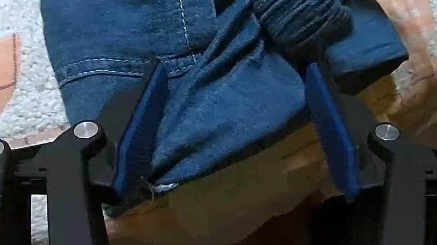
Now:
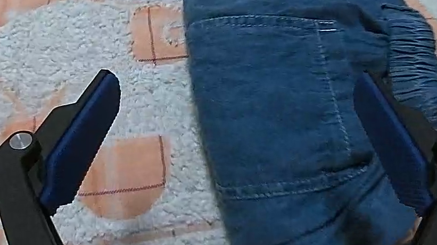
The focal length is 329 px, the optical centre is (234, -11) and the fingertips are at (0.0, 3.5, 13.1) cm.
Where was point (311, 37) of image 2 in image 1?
out of view
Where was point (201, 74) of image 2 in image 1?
out of view
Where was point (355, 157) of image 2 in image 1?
[194, 38]
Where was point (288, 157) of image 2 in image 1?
[115, 31]
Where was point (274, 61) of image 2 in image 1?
out of view
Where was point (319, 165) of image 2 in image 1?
[151, 45]
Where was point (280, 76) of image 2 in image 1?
out of view
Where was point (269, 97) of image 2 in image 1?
out of view
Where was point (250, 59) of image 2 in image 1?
out of view
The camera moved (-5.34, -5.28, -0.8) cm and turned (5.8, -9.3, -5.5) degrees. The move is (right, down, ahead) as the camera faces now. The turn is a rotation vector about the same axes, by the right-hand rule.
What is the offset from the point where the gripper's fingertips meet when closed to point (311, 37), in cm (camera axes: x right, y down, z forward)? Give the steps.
In image 1: out of view, so can't triangulate
Estimated depth ≈ 18.1 cm
Right of the camera ≈ 4.4 cm
Down from the camera ≈ 2.7 cm
From the fingertips = (right, down, depth) - fingertips = (4.4, 2.7, 18.1) - (0.0, 3.5, 13.1) = (4.4, -0.8, 5.0) cm
Between the fingers? no
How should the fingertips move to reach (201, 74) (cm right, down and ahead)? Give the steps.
In image 1: out of view, so can't triangulate
Estimated depth ≈ 17.0 cm
Right of the camera = (x - centre x) * depth / focal length = (201 - 234) * 17.0 / 329 = -1.7 cm
Down from the camera = (y - centre y) * depth / focal length = (74 - (-11)) * 17.0 / 329 = 4.4 cm
From the fingertips = (right, down, depth) - fingertips = (-1.7, 4.4, 17.0) - (0.0, 3.5, 13.1) = (-1.7, 0.9, 3.9) cm
Between the fingers? no
